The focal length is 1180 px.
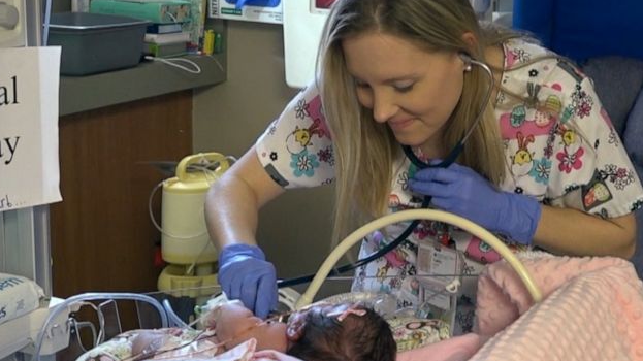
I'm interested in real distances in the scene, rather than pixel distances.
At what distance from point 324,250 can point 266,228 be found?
0.17 m

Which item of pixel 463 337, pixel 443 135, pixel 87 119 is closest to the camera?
pixel 463 337

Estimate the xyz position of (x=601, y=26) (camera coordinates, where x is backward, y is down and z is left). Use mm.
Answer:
(-2467, -325, -589)

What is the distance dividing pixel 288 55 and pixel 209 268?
0.55m

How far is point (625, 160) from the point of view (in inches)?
69.9

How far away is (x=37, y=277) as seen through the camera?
64.9 inches

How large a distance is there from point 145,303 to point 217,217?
0.90 ft

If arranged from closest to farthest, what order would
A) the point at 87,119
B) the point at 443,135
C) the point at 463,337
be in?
the point at 463,337, the point at 443,135, the point at 87,119

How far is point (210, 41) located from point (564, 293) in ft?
6.17

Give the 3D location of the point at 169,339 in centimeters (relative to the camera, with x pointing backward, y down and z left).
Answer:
(-145, 20, 19)

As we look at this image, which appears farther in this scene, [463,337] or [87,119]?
[87,119]

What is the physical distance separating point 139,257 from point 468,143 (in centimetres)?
147

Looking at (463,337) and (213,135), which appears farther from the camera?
(213,135)

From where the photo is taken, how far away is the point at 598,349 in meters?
1.31

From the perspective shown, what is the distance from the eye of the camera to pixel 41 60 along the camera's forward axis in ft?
5.12

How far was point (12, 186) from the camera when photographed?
1563 mm

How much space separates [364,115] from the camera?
172cm

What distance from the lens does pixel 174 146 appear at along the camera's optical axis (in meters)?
3.15

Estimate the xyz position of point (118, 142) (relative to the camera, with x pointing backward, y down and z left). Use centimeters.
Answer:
(-289, -9, 50)

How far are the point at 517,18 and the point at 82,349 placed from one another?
135cm

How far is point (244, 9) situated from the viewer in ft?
9.77

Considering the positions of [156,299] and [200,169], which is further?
[200,169]

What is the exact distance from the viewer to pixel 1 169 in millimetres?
1545
